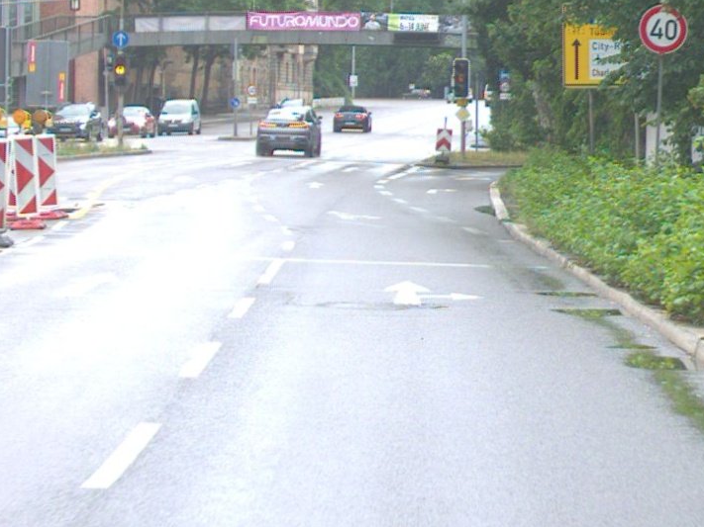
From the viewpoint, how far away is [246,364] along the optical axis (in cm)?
2088

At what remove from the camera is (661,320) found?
26667 mm

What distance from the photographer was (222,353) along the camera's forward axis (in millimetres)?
21826

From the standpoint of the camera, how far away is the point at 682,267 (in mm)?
26947

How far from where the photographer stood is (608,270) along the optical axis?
118 ft
